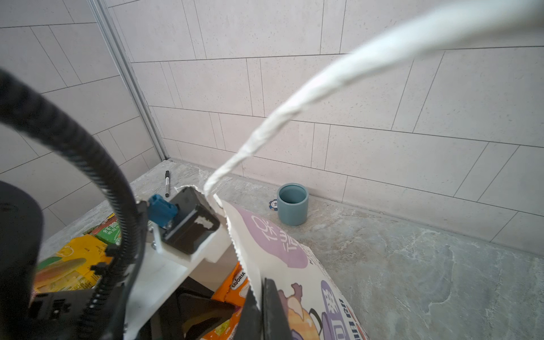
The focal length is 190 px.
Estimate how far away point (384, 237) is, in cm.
43.1
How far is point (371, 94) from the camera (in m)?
0.38
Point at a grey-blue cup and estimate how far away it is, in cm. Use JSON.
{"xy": [293, 195], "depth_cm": 49.0}
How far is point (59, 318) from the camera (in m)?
0.11
